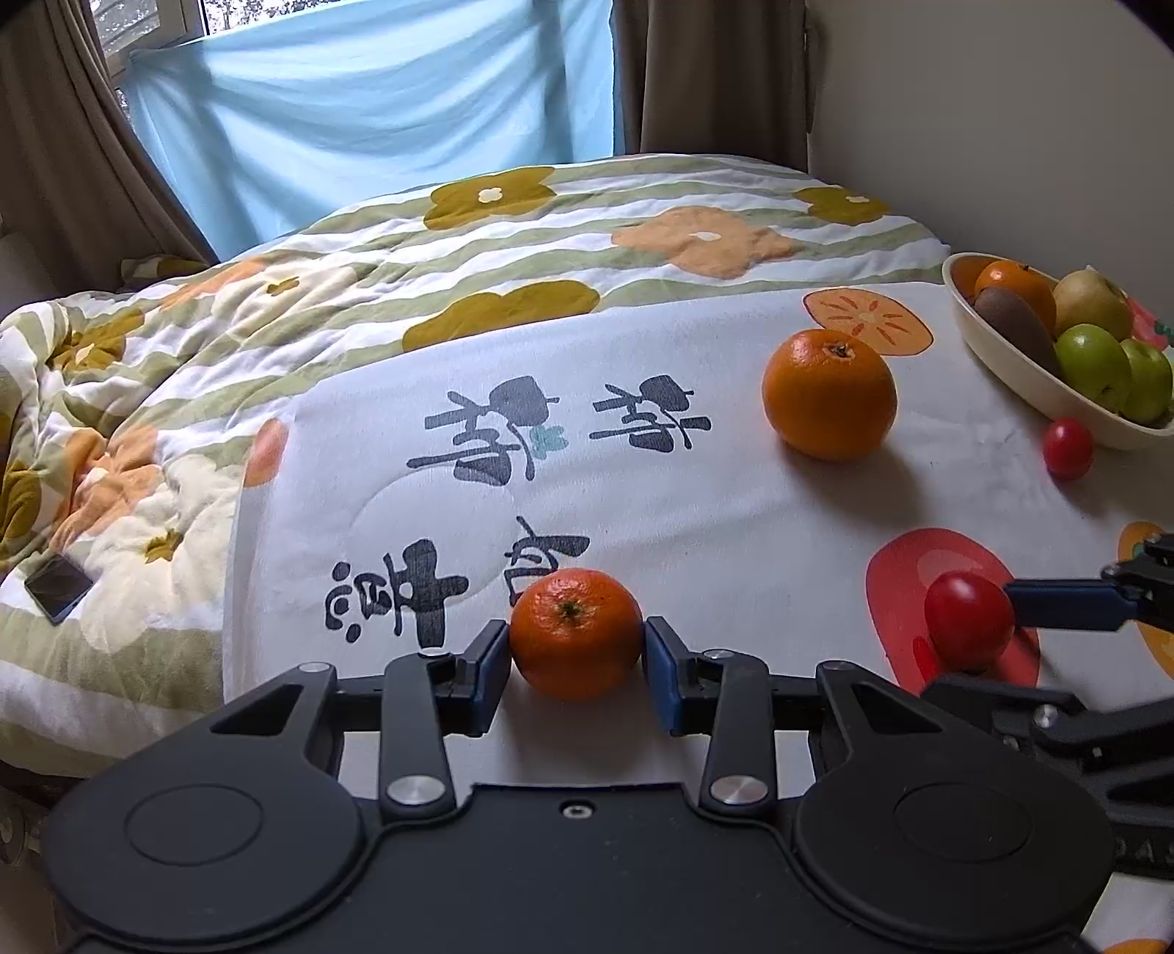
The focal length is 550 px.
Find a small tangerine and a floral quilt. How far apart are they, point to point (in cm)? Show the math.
Small tangerine: at (574, 632), depth ~ 13.5 cm
Floral quilt: at (183, 352), depth ~ 71.5 cm
Gap across the image ~ 72.3 cm
Depth gap = 71.5 - 13.5 = 58.0 cm
Total distance = sqrt(gap across the image**2 + depth gap**2) = sqrt(72.3**2 + 58.0**2) = 92.7 cm
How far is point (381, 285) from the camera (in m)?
0.786
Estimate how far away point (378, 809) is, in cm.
5.9
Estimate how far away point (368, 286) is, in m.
0.786
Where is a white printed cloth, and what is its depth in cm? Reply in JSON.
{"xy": [660, 483], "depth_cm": 21.4}
